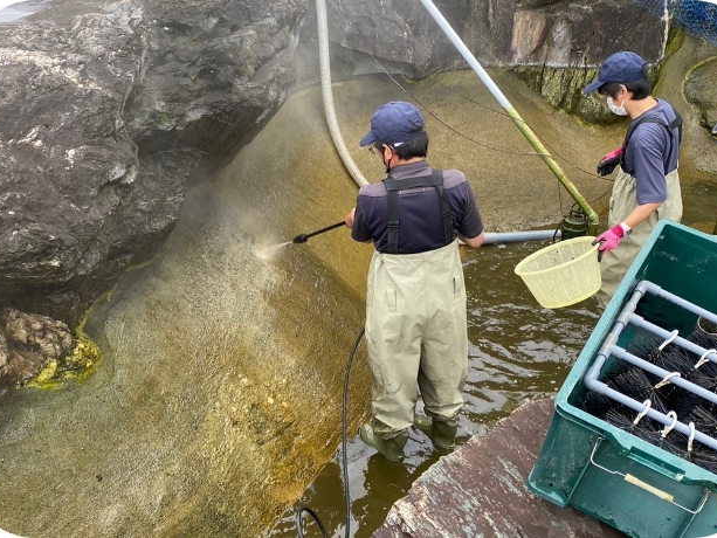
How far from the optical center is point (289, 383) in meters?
4.45

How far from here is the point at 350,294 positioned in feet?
17.3

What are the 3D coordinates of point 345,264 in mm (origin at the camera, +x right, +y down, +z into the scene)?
(-110, -35, 5470)

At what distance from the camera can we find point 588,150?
7481mm

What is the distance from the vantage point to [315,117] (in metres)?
6.22

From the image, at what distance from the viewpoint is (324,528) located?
378cm

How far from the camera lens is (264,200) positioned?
537 cm

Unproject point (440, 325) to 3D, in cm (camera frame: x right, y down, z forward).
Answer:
(48, 33, 368)

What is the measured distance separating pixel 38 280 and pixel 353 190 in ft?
10.4

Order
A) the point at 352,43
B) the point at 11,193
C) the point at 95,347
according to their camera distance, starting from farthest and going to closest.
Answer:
the point at 352,43, the point at 95,347, the point at 11,193

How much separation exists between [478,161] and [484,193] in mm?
392

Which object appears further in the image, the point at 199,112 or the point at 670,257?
the point at 199,112

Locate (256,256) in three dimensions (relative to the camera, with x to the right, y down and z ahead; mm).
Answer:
(-796, -96, 4976)

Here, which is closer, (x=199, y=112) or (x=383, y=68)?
(x=199, y=112)

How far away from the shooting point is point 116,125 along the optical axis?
3729mm

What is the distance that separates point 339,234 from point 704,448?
11.8 ft

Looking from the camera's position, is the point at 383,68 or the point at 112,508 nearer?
the point at 112,508

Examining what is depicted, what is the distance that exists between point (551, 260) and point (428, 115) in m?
3.29

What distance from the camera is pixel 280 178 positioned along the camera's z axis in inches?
221

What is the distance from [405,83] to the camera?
704 cm

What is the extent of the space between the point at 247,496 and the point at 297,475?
0.36 metres

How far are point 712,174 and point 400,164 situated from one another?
5.89 metres

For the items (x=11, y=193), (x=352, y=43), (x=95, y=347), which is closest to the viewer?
(x=11, y=193)
